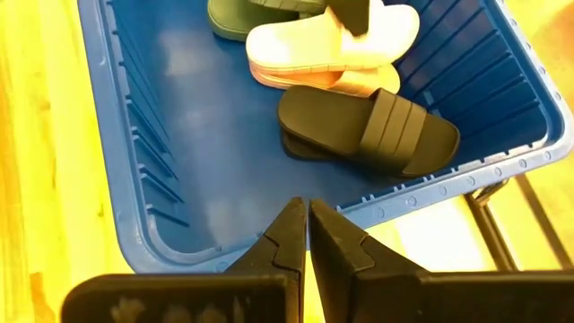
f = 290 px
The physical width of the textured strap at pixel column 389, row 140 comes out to 6.6 cm.
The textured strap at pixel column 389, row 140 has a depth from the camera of 35.1 cm.
